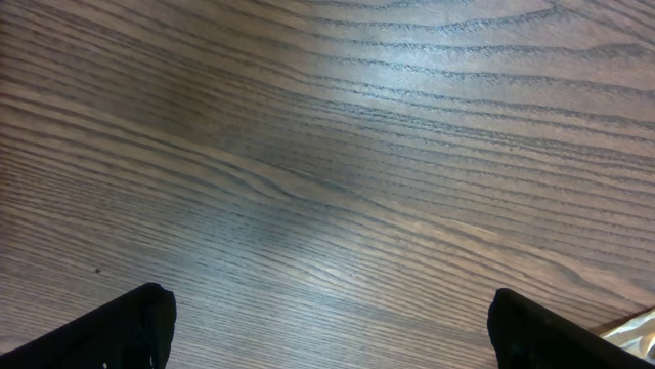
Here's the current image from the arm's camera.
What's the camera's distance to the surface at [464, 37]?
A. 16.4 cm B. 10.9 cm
A.

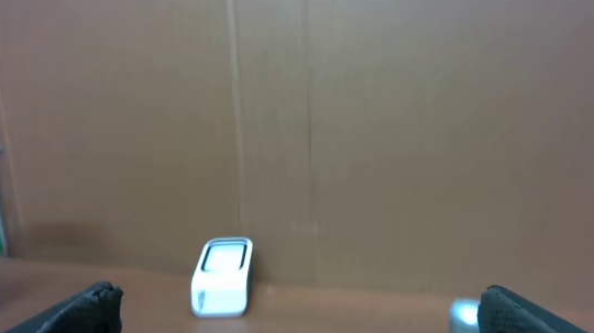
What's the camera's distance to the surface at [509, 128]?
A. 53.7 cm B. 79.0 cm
A.

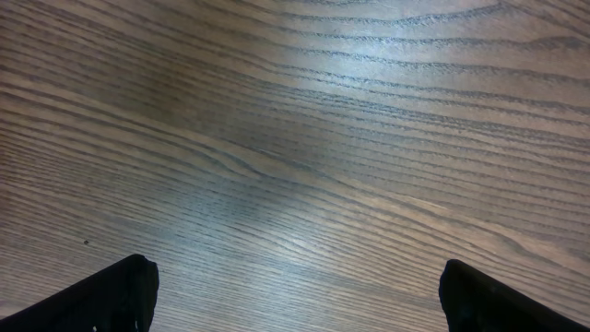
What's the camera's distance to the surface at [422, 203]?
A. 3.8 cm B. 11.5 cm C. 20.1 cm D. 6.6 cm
C.

